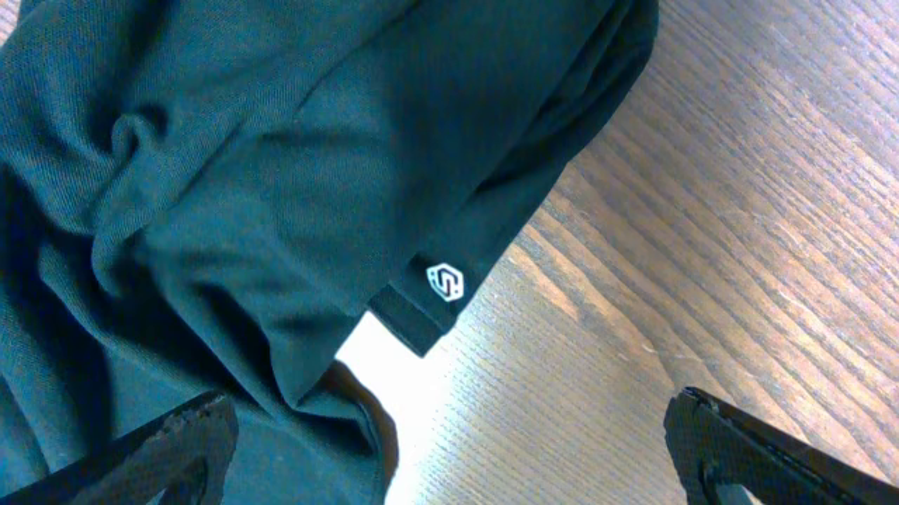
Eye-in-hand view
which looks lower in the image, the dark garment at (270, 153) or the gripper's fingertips the gripper's fingertips
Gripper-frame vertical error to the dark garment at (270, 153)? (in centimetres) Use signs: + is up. 2.9
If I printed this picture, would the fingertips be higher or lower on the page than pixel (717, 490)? higher
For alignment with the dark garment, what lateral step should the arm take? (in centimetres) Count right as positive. -7.2
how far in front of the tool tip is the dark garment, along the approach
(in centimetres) 10.8
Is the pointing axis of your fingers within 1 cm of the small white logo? no
